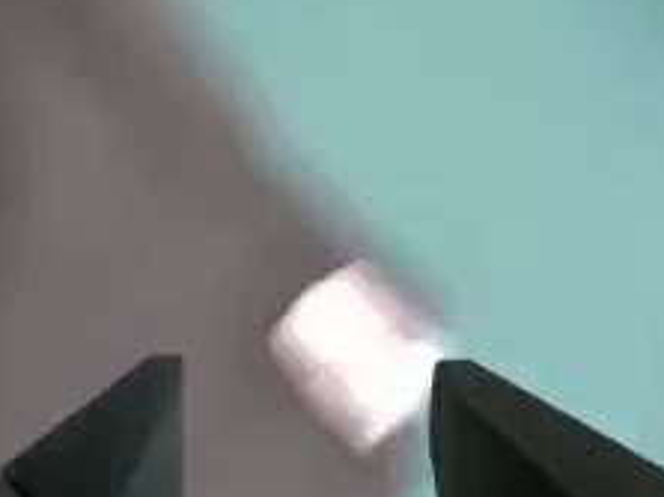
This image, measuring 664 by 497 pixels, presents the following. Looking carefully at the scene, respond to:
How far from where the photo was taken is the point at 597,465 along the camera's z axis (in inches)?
3.21

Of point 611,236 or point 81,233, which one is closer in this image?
point 81,233

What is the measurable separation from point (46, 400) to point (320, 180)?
12.7 centimetres

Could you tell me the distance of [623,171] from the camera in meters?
0.432

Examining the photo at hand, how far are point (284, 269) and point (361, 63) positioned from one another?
3.71 inches

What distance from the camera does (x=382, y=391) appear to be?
0.334 metres

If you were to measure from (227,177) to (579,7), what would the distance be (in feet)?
0.667

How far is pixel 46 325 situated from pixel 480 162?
191 millimetres

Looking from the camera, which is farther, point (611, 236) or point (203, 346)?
point (611, 236)

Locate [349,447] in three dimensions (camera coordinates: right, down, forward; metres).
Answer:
(0.005, 0.066, 0.321)

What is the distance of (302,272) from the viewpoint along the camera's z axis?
32.9 cm

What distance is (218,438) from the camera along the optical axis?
0.297 m

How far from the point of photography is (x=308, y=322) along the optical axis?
0.325 metres

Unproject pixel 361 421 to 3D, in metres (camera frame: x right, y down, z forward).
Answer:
(0.009, 0.057, 0.326)

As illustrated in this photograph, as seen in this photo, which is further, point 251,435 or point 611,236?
point 611,236

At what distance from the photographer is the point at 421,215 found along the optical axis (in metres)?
0.369

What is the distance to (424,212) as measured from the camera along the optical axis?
37.0cm

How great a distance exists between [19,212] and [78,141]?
31 millimetres

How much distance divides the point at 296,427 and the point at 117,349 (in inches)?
2.55

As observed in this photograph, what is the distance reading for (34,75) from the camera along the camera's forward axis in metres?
0.291

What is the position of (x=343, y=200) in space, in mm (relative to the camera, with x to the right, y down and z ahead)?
(3, -17, 348)
